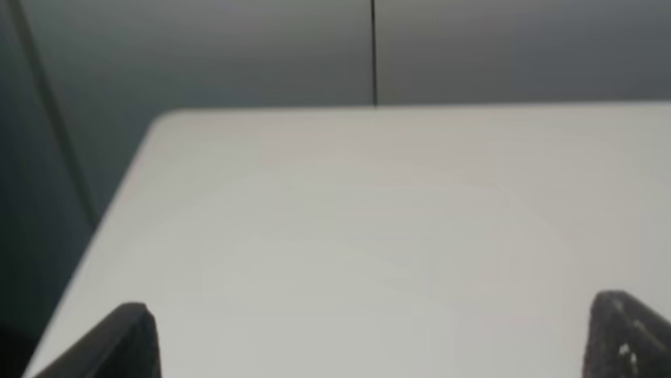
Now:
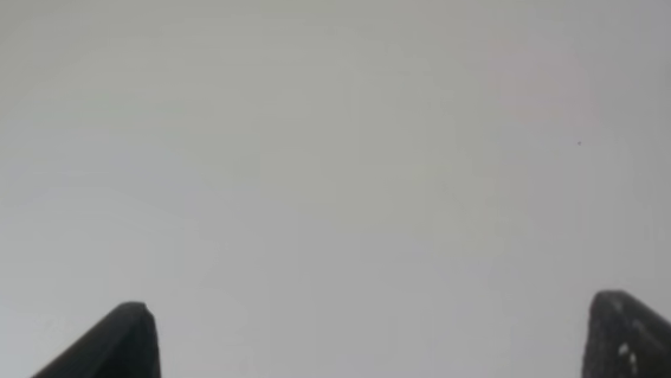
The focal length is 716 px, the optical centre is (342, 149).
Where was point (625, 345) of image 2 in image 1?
on the gripper
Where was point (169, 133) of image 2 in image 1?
[270, 285]
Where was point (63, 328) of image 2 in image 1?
out of view
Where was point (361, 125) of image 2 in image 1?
[427, 283]
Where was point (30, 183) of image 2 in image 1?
[160, 323]
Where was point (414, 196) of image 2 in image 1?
[472, 346]
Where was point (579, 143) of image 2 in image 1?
hidden
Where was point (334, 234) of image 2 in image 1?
[404, 376]
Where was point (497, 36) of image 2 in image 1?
[544, 210]
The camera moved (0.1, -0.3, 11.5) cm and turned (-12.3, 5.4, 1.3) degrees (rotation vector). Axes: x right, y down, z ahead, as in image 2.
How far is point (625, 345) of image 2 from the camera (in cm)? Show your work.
Match in image 1: it moves with the camera, so can't triangulate
Depth ≈ 10.7 cm
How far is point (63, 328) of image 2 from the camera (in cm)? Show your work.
Match in image 1: out of view, so can't triangulate
Depth ≈ 40.3 cm
